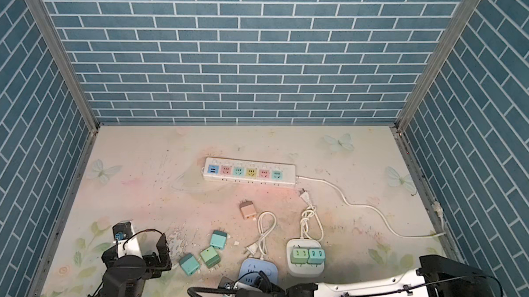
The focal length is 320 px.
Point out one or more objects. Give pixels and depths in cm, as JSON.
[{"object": "long white power strip", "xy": [214, 169], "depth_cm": 106.5}, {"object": "pink USB charger plug", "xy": [248, 209], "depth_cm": 98.5}]
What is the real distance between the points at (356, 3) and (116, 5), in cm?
68.0
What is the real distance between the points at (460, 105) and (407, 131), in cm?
30.5
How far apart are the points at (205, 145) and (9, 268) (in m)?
0.667
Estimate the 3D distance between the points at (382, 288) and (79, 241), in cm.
81.4
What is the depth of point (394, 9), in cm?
93.1
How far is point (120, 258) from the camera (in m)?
0.593
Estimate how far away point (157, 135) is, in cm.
122.5
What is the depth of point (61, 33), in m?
0.982
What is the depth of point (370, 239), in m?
0.950
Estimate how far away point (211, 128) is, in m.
1.232
